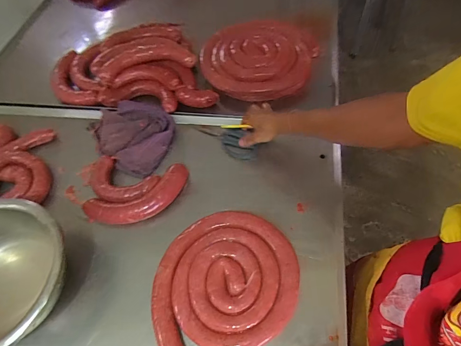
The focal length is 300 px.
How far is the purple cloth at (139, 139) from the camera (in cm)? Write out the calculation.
Edge pixels: (94, 136), (174, 136)
Physical span ≈ 19.9 cm
Span in the image = 174 - 94 = 80 px
Depth = focal length · physical span / span in the image = 300 · 19.9 / 80 = 74.6 cm
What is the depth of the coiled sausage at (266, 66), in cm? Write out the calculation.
Edge pixels: (199, 55), (318, 55)
Physical span ≈ 33.7 cm
Span in the image = 318 - 199 = 119 px
Depth = focal length · physical span / span in the image = 300 · 33.7 / 119 = 85.0 cm
